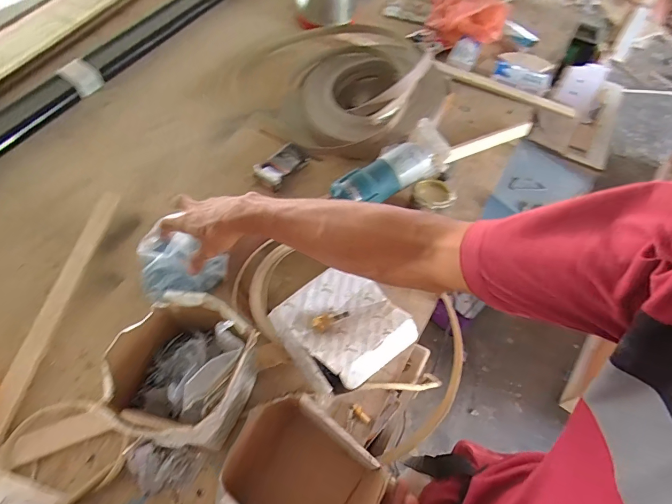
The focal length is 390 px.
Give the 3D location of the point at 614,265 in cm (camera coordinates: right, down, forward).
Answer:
(17.1, 0.8, 23.9)

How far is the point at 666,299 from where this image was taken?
205 mm

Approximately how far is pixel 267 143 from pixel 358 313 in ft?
1.52

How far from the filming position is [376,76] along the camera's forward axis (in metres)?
0.83

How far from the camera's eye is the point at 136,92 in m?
0.83

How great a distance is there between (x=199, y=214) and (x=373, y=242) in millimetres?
246

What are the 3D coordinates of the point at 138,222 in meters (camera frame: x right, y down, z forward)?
(-0.329, -0.048, 0.648)

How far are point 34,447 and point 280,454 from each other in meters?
0.30

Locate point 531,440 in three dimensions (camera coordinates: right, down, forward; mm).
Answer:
(615, 592, 1226)

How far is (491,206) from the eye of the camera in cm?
93.0

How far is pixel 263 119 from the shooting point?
2.673 feet

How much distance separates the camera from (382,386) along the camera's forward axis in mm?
542

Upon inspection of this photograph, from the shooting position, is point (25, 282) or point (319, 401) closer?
point (319, 401)

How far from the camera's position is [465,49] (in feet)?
3.08

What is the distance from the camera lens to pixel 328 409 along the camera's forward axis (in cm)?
51.8

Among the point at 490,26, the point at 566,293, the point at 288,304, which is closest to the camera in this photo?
the point at 566,293

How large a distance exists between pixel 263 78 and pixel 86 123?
36.8 cm

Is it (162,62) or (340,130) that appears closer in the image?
(340,130)

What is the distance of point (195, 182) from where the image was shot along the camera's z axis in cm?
71.9

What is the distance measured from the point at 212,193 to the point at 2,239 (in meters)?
0.33

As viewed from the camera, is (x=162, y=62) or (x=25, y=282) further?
(x=162, y=62)

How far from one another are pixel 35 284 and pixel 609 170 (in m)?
1.96

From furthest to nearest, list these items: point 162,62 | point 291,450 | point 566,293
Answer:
1. point 162,62
2. point 291,450
3. point 566,293
